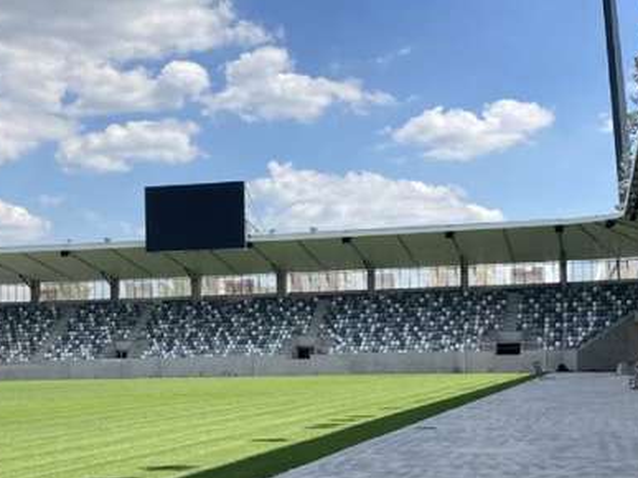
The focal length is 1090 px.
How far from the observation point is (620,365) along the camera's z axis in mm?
62149

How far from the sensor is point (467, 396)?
37498 millimetres

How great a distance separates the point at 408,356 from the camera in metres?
72.6

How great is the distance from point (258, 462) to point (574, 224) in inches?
2134

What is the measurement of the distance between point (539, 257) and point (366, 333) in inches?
536

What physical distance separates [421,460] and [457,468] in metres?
1.23

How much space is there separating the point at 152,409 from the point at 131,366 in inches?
1766

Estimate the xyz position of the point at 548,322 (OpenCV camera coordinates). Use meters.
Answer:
(15.44, 5.70, 74.69)

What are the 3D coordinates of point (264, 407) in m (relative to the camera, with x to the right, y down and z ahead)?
(-1.63, 5.08, 32.40)

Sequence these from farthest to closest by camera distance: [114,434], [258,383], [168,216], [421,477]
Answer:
[168,216]
[258,383]
[114,434]
[421,477]

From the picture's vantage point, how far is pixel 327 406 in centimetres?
3294

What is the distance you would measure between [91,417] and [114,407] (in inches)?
196

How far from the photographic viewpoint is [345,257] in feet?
262

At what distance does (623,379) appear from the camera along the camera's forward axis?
53020 millimetres

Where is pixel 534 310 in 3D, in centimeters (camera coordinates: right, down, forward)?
(1490, 504, 7653)

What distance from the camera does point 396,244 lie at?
75363 millimetres

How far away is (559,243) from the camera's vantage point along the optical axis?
242 ft

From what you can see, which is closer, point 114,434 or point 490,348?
point 114,434

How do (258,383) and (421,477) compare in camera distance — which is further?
(258,383)

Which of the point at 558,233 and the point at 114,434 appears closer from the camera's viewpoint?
the point at 114,434

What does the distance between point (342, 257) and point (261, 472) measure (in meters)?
65.0

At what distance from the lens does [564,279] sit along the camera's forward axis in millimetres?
80428

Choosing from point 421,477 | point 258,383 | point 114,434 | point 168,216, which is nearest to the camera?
point 421,477
